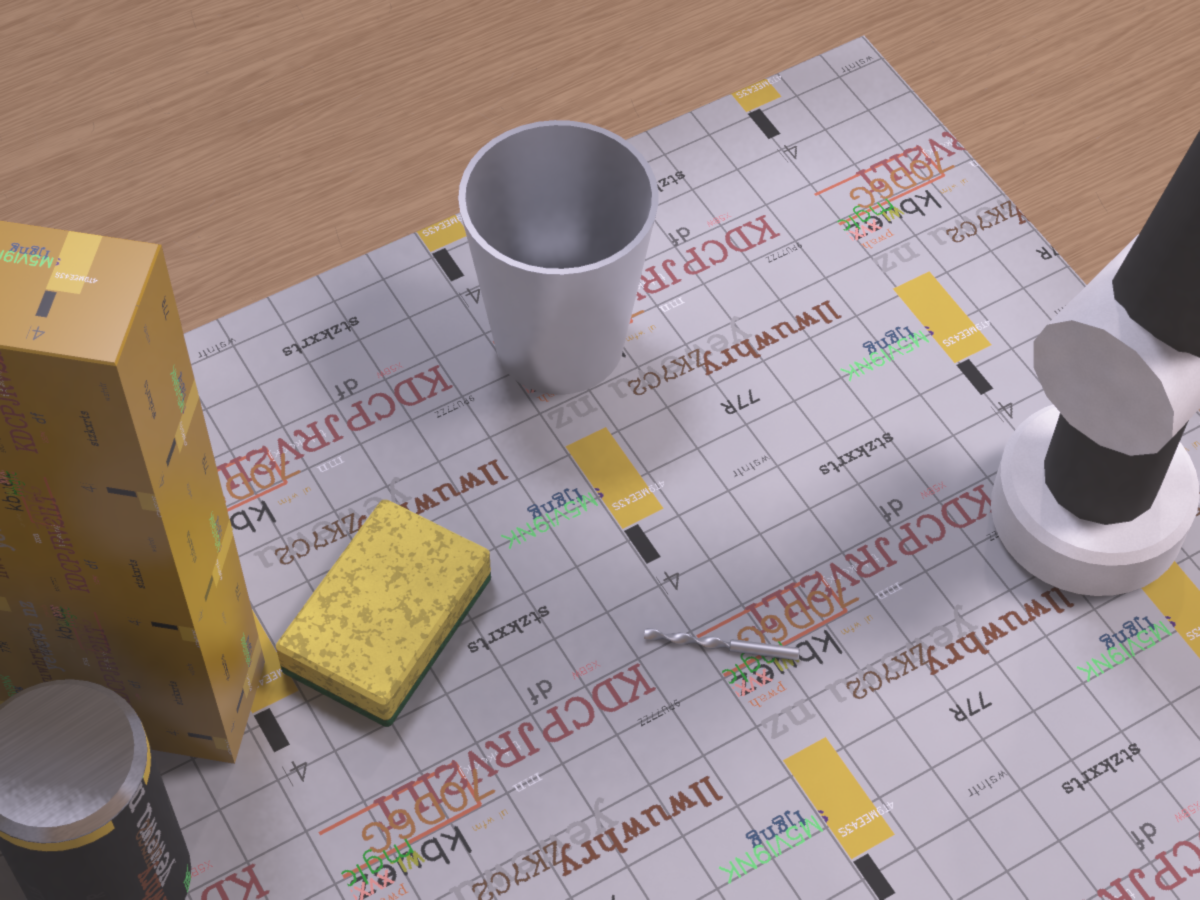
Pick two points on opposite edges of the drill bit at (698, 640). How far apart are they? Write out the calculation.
True span: about 6.8 cm
Endpoints: (645, 633), (798, 654)
Apparent span = sqrt((798 - 645)^2 + (654 - 633)^2) = 154 px
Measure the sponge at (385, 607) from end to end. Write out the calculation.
True span: about 9.1 cm
Endpoints: (326, 695), (441, 526)
Apparent span = sqrt((441 - 326)^2 + (695 - 526)^2) = 204 px
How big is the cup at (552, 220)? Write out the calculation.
True span: about 12.7 cm
Endpoints: (514, 378), (576, 122)
Apparent span = sqrt((576 - 514)^2 + (378 - 122)^2) = 263 px
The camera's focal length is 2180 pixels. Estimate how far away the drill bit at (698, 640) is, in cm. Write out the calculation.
Depth = focal length * true span / apparent span = 2180 * 6.8 / 154 = 96.3 cm
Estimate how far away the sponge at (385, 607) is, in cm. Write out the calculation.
Depth = focal length * true span / apparent span = 2180 * 9.1 / 204 = 97.2 cm
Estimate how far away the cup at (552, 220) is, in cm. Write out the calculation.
Depth = focal length * true span / apparent span = 2180 * 12.7 / 263 = 105.3 cm
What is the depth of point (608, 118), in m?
2.02
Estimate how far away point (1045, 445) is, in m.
0.99
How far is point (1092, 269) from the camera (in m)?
1.93
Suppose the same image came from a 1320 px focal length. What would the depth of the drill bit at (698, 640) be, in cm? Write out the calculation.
Depth = focal length * true span / apparent span = 1320 * 6.8 / 154 = 58.3 cm
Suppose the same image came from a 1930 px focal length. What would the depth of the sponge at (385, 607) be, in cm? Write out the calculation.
Depth = focal length * true span / apparent span = 1930 * 9.1 / 204 = 86.1 cm
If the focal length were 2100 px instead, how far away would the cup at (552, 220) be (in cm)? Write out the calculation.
Depth = focal length * true span / apparent span = 2100 * 12.7 / 263 = 101.4 cm
